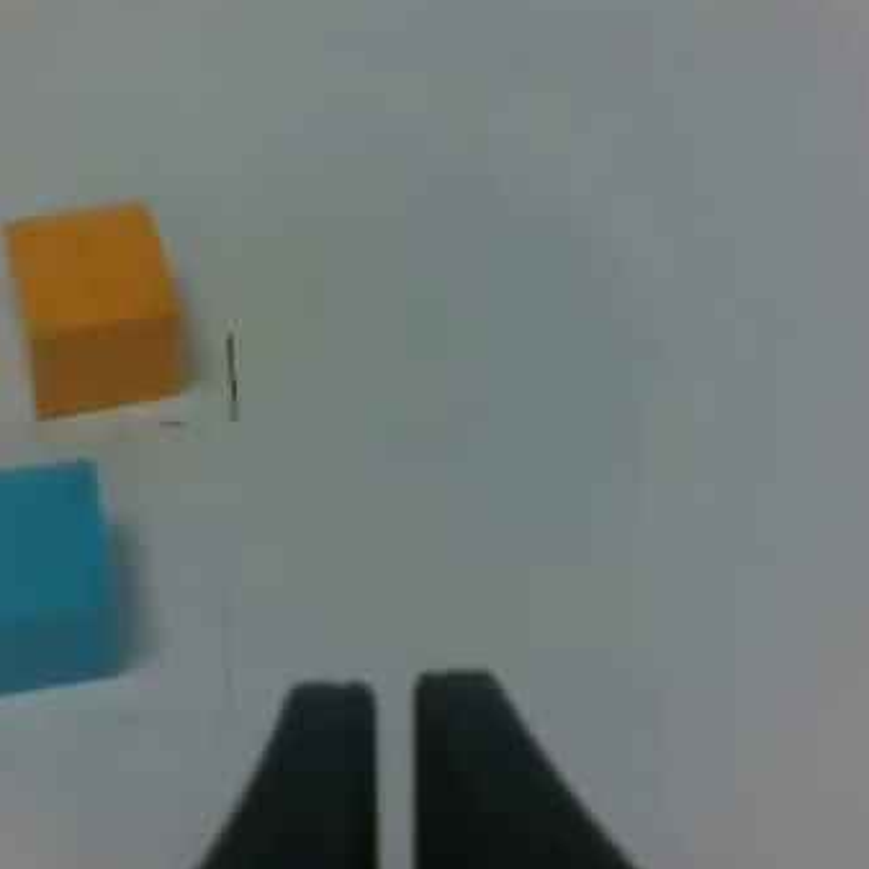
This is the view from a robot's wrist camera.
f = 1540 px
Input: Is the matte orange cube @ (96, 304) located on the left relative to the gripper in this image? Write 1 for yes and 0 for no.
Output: 1
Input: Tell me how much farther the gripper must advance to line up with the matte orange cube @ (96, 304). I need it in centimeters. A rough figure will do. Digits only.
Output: 28
